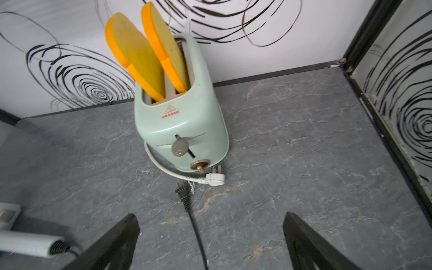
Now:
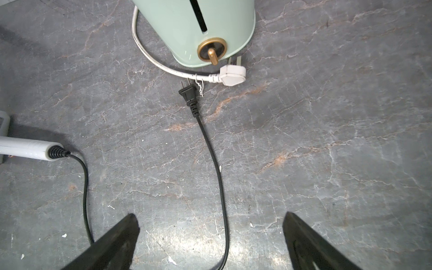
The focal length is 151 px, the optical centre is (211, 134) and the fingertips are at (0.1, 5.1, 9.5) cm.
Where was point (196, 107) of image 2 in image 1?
[188, 203]
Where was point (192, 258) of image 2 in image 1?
out of view
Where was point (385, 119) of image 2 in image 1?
[327, 215]
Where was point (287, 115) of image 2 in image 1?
[258, 210]
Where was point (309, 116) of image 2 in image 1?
[273, 212]
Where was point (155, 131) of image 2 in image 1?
[153, 225]
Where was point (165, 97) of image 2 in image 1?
[164, 193]
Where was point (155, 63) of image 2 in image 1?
[158, 166]
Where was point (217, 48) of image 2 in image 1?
[203, 164]
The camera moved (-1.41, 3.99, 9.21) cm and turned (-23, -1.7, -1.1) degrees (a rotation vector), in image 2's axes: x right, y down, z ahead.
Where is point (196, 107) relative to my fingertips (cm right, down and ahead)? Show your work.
In image 1: (188, 203)
Lens distortion: small, but non-square pixels can throw off triangulation
Estimated depth ≈ 23.8 cm
Right of the camera ≈ -2.4 cm
Down from the camera ≈ -4.0 cm
Offset = (right, down, depth) - fingertips = (-2.4, -4.0, 23.8) - (0.1, 5.1, 9.5) = (-2.5, -9.1, 14.3) cm
Between the fingers? no
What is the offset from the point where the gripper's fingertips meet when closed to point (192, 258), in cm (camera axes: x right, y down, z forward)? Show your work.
In image 1: out of view, so can't triangulate
Estimated depth ≈ 22.4 cm
Right of the camera ≈ -2.7 cm
Down from the camera ≈ 17.2 cm
Offset = (right, down, depth) - fingertips = (-2.7, 17.2, 22.4) - (0.1, 5.1, 9.5) = (-2.8, 12.1, 12.9) cm
Between the fingers? no
